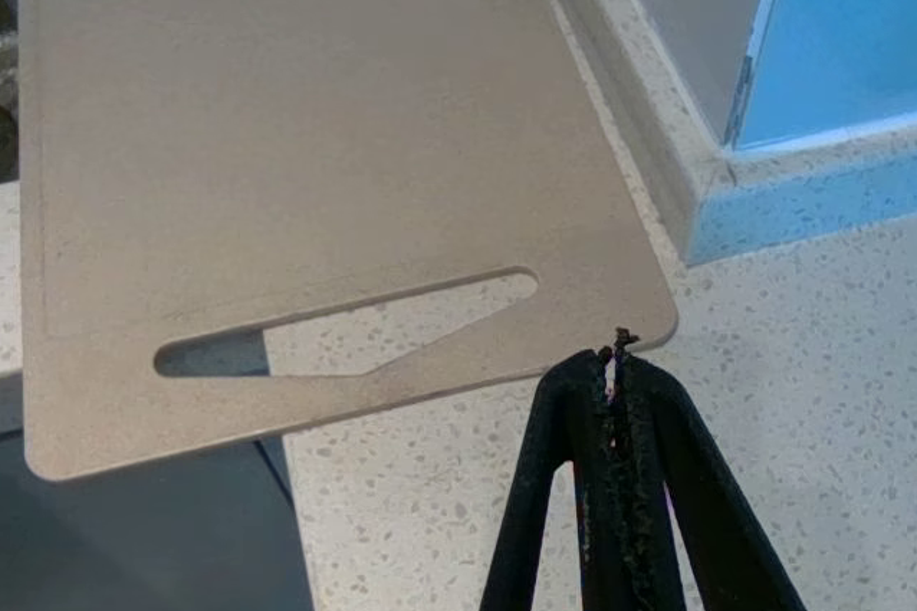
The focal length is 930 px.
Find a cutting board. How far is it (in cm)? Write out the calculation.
Pixel: (315, 138)
Opposite edges: (21, 188), (619, 176)
Size in the image = √((619 - 21)² + (188 - 176)²) = 598 px
Physical size ≈ 25.3 cm
Distance = focal length · physical size / size in the image = 930 · 25.3 / 598 = 39.3 cm
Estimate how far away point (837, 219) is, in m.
0.38
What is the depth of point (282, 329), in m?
0.36
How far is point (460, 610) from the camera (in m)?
0.31
